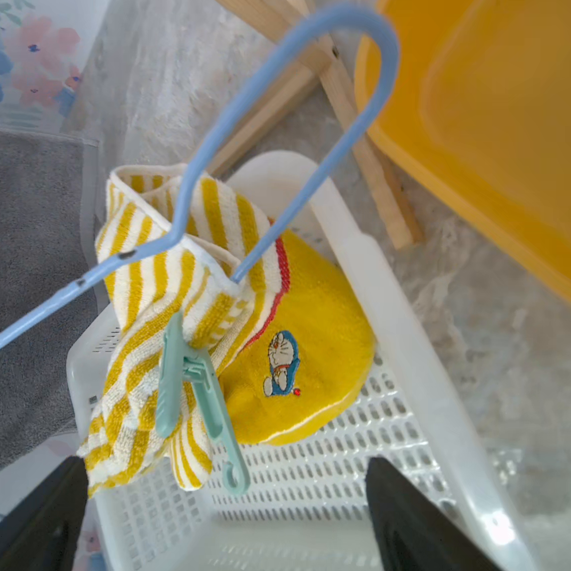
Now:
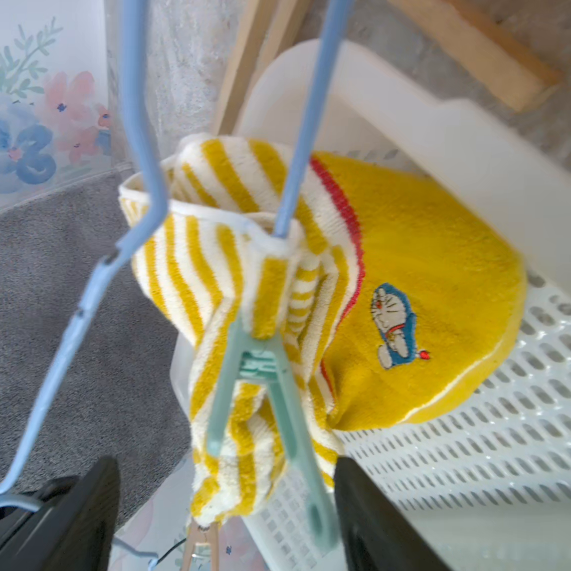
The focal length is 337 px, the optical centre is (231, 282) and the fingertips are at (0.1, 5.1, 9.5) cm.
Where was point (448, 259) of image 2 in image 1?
[334, 327]
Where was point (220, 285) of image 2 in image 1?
[168, 287]
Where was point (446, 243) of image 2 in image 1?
[336, 316]
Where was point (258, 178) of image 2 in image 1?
[234, 223]
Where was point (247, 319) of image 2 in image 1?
[190, 332]
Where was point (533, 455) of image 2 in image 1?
[344, 484]
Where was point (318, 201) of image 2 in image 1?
[269, 256]
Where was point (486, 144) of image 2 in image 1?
[377, 267]
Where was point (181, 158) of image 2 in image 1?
[179, 178]
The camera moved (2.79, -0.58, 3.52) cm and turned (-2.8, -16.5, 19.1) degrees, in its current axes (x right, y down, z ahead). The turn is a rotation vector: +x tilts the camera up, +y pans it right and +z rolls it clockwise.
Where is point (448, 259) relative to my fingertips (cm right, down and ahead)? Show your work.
Match in image 1: (334, 327)
Lens distortion: small, but non-square pixels can throw off triangulation
Depth ≈ 14.5 cm
Right of the camera = (x - centre x) × depth / focal length = (448 - 231) × 14.5 / 337 = 9.3 cm
Down from the camera = (y - centre y) × depth / focal length = (259 - 282) × 14.5 / 337 = -1.0 cm
Offset = (right, down, depth) - fingertips = (9.3, -1.0, 14.5) - (0.1, 5.1, 9.5) = (9.2, -6.1, 5.0) cm
Between the fingers? no
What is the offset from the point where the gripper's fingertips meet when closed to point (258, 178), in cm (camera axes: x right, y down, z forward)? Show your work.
Match in image 1: (234, 223)
Lens distortion: small
Without the rotation = (234, 223) rotated by (2.8, 16.5, -19.1) degrees = (309, 189)
Disparity in x = 309 - 258 = 51 px
Pixels from centre = 309 - 231 = 78 px
Depth = (focal length × move right - pixels from centre × move ahead) / disparity = (337 × 2.79 - 78 × 3.52) / 51 = (940.23 - 274.56) / 51 = 665.67 / 51 = 13.1 cm
Right of the camera ≈ 1.1 cm
Down from the camera ≈ -3.7 cm
Offset = (right, down, depth) - fingertips = (1.1, -3.7, 13.1) - (0.1, 5.1, 9.5) = (1.0, -8.8, 3.6) cm
Between the fingers? no
